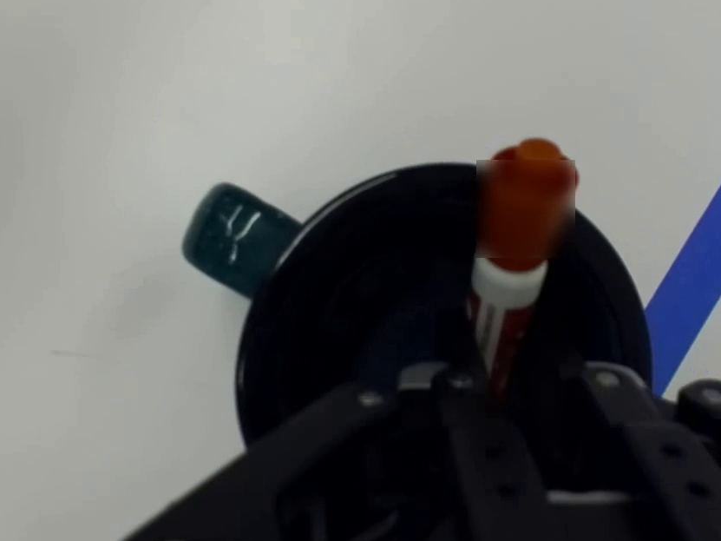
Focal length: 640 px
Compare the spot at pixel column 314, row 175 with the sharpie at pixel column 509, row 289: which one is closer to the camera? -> sharpie at pixel column 509, row 289
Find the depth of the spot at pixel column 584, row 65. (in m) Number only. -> 0.253
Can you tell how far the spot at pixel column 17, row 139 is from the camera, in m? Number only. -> 0.241
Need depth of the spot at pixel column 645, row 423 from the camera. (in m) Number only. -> 0.104
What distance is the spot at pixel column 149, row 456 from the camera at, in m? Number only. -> 0.240
